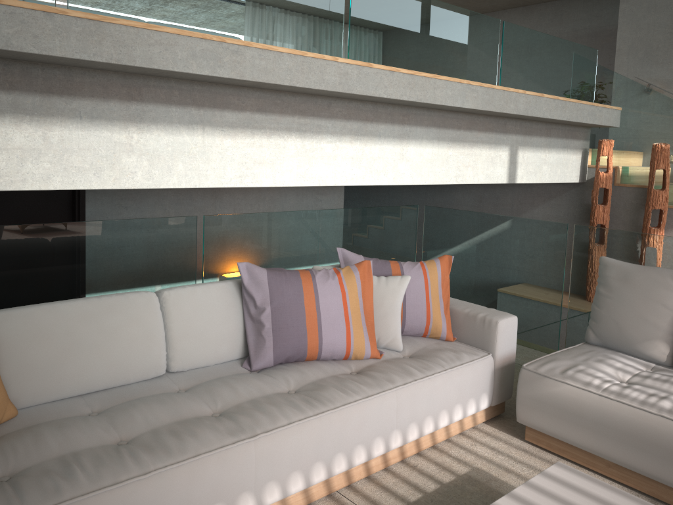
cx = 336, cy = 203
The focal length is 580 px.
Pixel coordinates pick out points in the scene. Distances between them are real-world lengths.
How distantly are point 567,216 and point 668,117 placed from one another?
1.38m

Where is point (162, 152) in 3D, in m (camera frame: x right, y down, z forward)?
(-0.91, -0.26, 3.02)

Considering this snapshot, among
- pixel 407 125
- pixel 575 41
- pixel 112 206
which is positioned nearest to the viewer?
pixel 407 125

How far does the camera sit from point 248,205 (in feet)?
17.6

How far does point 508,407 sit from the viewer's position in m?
3.35

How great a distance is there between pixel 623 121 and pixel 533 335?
109 inches

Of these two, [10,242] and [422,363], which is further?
[10,242]

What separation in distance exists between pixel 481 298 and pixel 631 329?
5.47 ft

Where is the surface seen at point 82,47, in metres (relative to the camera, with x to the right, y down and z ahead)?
(-1.07, -0.66, 2.44)

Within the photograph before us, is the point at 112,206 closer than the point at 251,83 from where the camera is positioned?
No

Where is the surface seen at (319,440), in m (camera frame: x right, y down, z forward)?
(-0.07, 0.93, 2.28)

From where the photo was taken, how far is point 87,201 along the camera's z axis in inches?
174

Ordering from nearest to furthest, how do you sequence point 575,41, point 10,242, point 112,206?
point 10,242
point 112,206
point 575,41

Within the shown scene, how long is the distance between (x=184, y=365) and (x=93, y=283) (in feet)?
3.38

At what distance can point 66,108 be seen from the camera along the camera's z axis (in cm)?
270

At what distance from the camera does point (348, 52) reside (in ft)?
12.1

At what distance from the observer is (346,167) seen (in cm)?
387

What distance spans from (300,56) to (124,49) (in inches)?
38.4

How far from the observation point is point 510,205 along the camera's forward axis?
6.81 m

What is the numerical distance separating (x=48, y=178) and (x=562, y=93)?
14.8ft

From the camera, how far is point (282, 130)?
11.5 feet

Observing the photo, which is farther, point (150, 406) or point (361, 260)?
point (361, 260)

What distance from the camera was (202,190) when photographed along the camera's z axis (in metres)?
5.04
